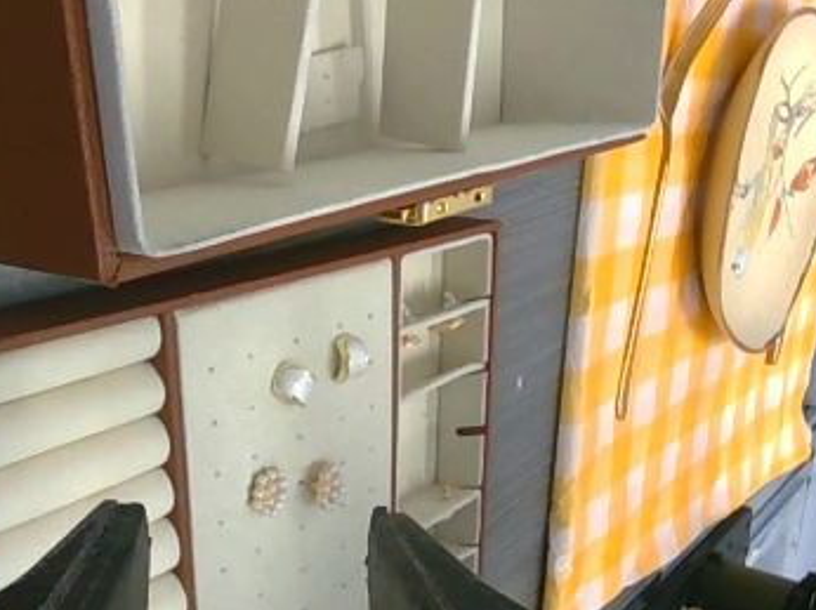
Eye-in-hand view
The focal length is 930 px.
> The wooden box at x=192, y=50: how far in front of the fingers, along the direction the hand points? Answer in cm.
13.6
> Which side of the fingers is the wooden box at x=192, y=50 on, and how far over? Answer in cm. Count right as positive.
-1.6
